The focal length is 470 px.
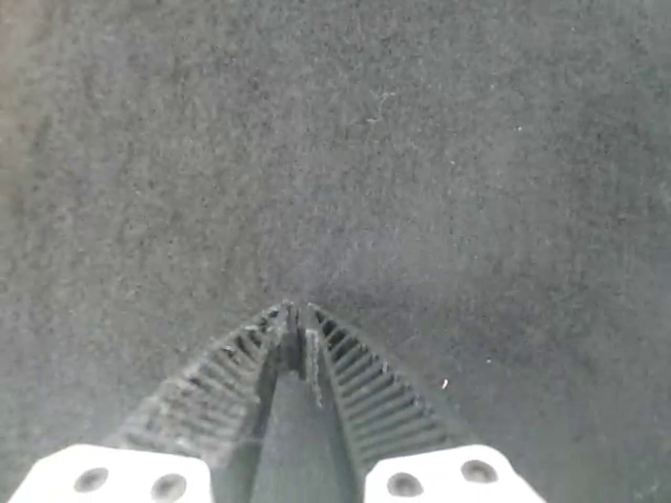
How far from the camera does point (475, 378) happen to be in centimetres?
14.1

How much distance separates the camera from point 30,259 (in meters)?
0.13

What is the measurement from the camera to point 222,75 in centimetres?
13.8

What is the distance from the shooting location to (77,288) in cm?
13.5

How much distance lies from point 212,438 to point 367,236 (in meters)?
0.07

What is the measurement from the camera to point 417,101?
14.0 centimetres

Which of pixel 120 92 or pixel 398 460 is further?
pixel 120 92

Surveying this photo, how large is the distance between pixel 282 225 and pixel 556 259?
0.268ft

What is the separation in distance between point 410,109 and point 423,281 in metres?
0.05

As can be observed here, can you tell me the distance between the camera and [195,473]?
72mm

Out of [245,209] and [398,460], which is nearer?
[398,460]

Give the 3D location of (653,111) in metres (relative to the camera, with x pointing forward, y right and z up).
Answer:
(0.142, 0.097, 0.040)

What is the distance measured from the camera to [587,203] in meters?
0.14

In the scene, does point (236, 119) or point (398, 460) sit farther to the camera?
point (236, 119)

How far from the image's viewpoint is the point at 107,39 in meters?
0.14

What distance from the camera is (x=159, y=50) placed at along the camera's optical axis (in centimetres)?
13.7

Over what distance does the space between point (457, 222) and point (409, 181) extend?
0.02 meters

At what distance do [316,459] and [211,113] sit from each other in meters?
0.11

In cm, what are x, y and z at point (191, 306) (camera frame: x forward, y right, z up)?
(13.7, -4.0, -1.8)

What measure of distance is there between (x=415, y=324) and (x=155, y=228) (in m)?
0.08

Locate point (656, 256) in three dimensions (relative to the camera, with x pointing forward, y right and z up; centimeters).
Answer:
(14.2, 9.7, -0.4)
